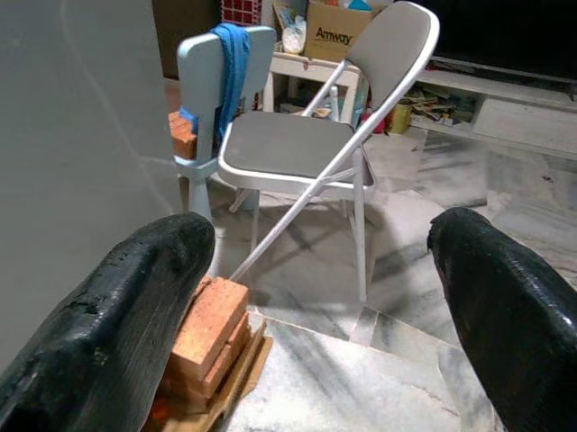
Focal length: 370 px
bricks visible ... yes
the spot at (409, 304) depth ... 1030 millimeters
depth to the spot at (164, 179) ... 561 millimeters
